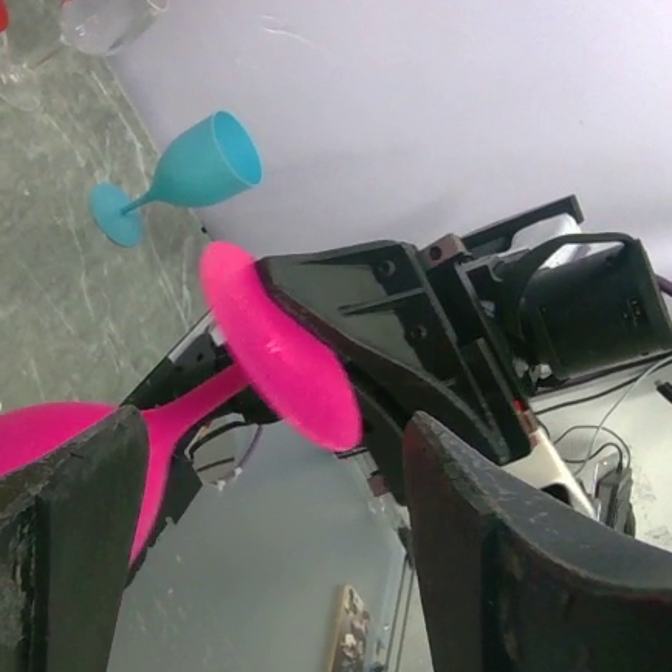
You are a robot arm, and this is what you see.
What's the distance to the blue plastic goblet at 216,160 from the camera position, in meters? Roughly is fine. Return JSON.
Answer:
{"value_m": 0.63}
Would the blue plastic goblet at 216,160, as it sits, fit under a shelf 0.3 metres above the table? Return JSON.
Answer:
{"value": true}
